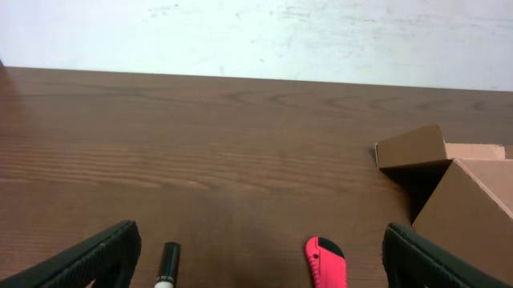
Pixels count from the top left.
the marker fingertip range (inches): 7
